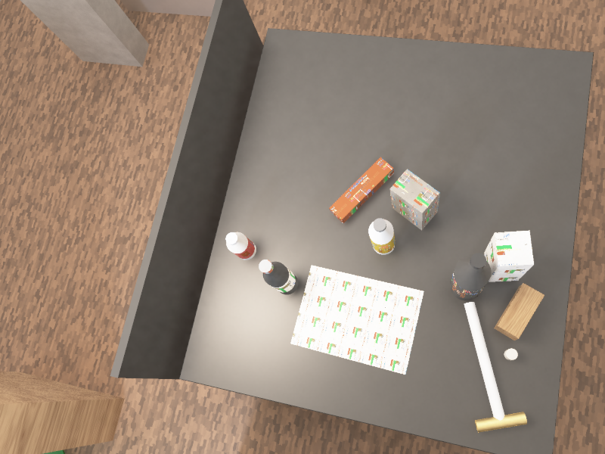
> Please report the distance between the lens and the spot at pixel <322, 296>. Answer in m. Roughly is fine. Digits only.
1.5
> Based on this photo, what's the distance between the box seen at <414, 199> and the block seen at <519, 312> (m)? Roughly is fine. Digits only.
0.4
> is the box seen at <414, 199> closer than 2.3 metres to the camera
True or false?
true
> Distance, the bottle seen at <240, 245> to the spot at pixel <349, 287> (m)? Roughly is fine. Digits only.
0.3
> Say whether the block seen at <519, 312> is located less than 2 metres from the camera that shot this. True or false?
true
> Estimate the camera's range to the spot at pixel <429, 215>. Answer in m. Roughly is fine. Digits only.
1.4
